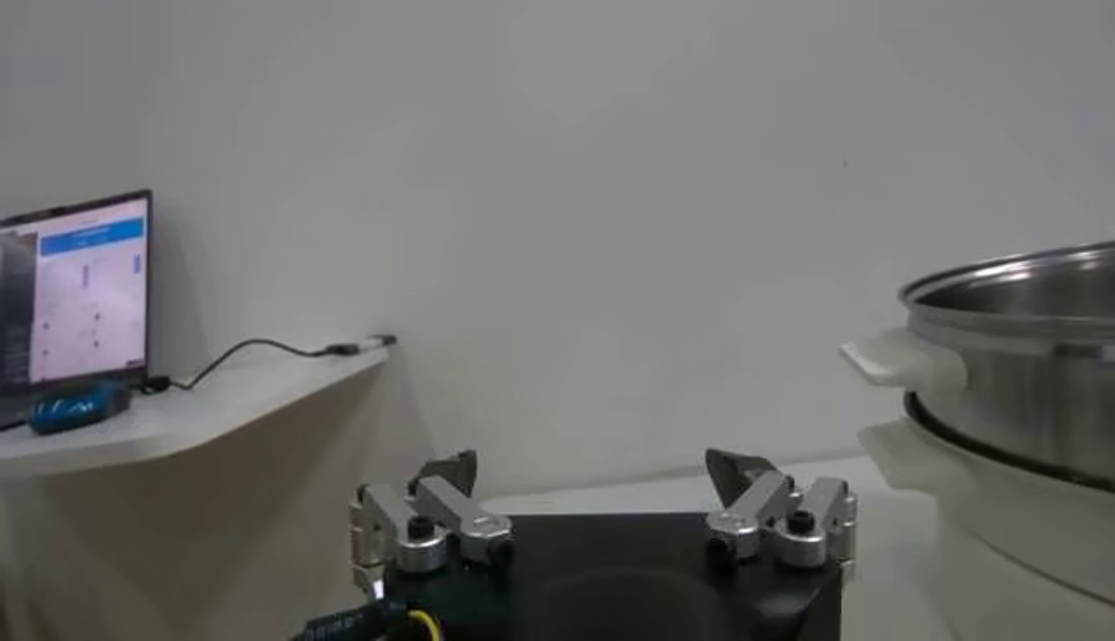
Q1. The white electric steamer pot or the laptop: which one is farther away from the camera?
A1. the laptop

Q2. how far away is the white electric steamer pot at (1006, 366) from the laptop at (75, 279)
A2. Roughly 93.8 cm in a straight line.

